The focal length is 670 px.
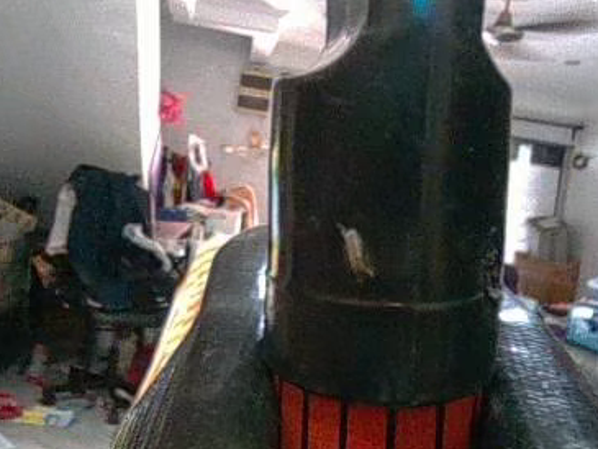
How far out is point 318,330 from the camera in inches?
2.35

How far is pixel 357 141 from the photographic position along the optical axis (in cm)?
5.7

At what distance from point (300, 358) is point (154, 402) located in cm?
1.4

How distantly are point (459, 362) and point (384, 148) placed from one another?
20 mm

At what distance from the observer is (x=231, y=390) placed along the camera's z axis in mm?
61

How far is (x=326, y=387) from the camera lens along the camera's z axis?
60mm

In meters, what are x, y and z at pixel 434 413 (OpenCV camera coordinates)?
(0.012, 0.017, 0.061)

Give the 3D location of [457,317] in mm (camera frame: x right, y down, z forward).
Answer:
(14, 8, 59)

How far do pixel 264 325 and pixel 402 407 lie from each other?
0.051ft

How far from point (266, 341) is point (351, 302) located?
11mm

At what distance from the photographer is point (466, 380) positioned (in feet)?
0.199

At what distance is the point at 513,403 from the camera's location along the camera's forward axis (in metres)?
0.061

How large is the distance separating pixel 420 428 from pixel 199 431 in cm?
2.0

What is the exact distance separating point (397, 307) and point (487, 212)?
0.45 inches

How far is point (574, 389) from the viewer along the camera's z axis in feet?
0.205

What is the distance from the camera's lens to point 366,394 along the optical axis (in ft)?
0.193

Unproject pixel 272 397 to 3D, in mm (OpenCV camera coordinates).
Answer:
(-3, 16, 63)

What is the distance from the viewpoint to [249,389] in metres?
0.062
